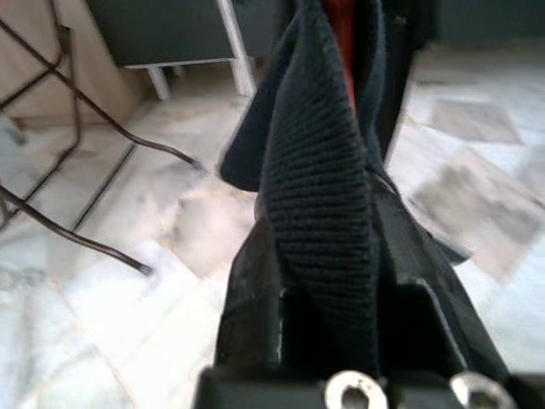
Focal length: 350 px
(1) How far is the spot at (404, 380) from where the picture was taken? Give it in mm. Leave out the unit.
Solution: 57
(2) The spot at (540, 369) — depth? Give it in mm. Leave out the unit.
Solution: 682
(3) Which of the two, the spot at (495, 164) or the spot at (523, 233), is further from the camera?
Solution: spot at (495, 164)
(4) What's the distance to the spot at (192, 185) from the camera position? Give it in mm. Leave out the unit.
Solution: 1193
(5) Distance from camera to the spot at (97, 267): does it exceed 400 millimetres? (Y/N)
Solution: Y
(6) In the actual world, the spot at (523, 233) is how far from the spot at (19, 357)? Give it in mm. Leave out the unit.
Solution: 1310
(7) what is distance of the spot at (19, 357) to the camera
Give it in mm. Leave out the unit.
Solution: 837
